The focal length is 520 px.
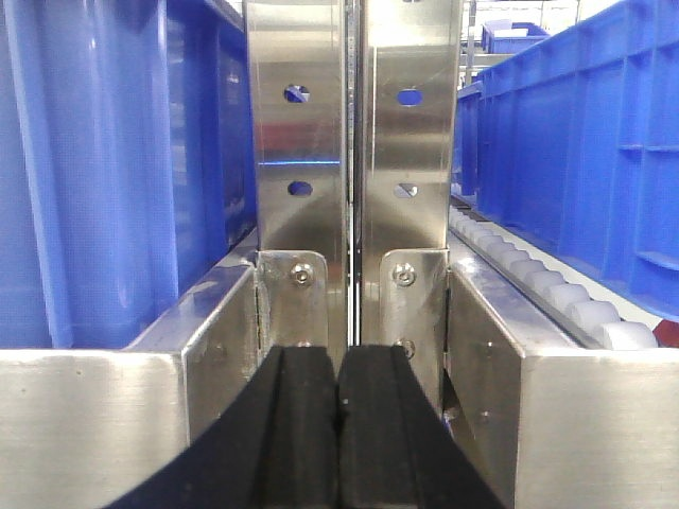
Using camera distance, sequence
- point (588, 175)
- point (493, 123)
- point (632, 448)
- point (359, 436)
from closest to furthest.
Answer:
point (359, 436) < point (632, 448) < point (588, 175) < point (493, 123)

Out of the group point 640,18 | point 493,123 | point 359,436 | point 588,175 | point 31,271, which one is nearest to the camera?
point 359,436

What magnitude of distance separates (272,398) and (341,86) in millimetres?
198

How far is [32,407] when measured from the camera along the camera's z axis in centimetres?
18.2

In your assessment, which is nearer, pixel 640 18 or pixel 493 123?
pixel 640 18

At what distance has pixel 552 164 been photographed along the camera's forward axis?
423mm

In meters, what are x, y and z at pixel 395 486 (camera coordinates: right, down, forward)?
(0.009, 0.033, 0.069)

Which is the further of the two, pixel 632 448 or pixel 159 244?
pixel 159 244

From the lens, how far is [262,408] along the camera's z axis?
87 millimetres

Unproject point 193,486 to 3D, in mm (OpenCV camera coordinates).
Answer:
(-17, 32, 67)

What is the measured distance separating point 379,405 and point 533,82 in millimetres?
379

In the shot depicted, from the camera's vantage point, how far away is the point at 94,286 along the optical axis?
217 millimetres

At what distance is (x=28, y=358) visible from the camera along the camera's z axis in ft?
0.596

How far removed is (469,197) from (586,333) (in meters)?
0.407

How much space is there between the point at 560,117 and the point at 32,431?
38.7 cm

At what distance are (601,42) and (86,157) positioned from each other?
0.274 meters

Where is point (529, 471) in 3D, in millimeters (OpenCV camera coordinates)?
(72, 85, 186)

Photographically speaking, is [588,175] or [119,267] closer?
[119,267]

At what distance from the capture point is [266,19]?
9.83 inches

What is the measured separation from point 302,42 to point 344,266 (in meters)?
0.119

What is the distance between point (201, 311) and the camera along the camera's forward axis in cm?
23.2

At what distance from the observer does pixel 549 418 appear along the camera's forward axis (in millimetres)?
184

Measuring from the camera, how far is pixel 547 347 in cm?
19.1
